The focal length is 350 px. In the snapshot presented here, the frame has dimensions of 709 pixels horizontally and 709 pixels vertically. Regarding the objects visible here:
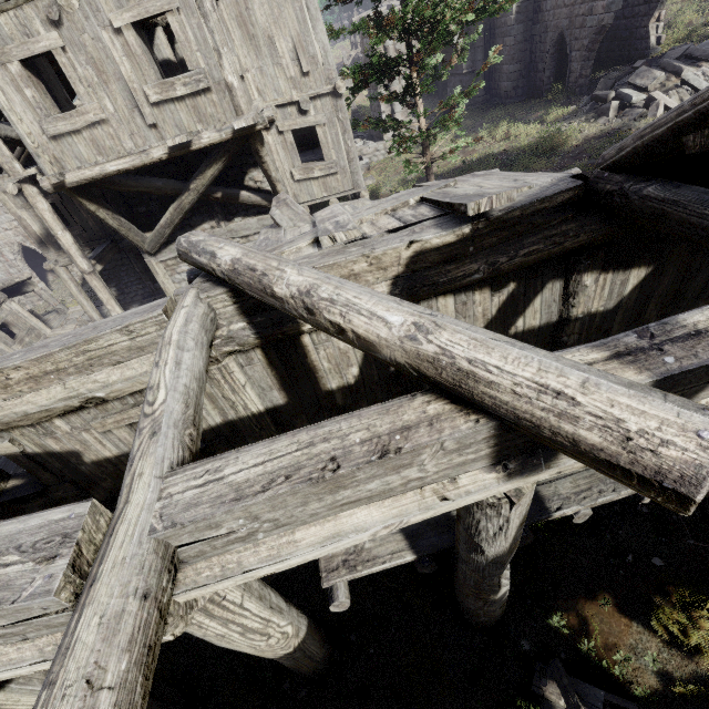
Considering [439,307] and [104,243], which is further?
[104,243]

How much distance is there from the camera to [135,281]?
1680cm

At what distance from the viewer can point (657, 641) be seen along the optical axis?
421cm

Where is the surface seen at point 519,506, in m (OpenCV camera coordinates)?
(1.16, 1.08, 2.50)

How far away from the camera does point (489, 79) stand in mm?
22719

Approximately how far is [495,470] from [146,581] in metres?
1.96

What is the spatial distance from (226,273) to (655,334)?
11.1ft

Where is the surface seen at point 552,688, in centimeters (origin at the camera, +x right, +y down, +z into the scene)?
(215, 364, 386)

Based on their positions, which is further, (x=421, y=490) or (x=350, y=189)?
(x=350, y=189)

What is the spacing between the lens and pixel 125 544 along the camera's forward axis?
1.79 meters

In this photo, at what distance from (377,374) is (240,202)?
792 cm

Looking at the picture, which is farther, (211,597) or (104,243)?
(104,243)

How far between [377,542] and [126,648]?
3368mm

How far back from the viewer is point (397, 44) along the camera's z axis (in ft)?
67.8

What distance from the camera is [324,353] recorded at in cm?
466

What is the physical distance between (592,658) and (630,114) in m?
17.7

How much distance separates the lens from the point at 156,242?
10.8 m

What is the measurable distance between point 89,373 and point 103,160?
657cm

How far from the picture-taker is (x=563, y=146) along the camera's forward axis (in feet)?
46.9

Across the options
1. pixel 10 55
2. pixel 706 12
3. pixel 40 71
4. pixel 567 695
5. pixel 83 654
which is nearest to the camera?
pixel 83 654

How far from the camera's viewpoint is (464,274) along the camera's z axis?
4.11m

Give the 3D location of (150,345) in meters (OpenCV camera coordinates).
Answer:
(-2.24, -0.10, 3.89)

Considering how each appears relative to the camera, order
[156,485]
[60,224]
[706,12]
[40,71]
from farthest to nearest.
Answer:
[706,12]
[60,224]
[40,71]
[156,485]
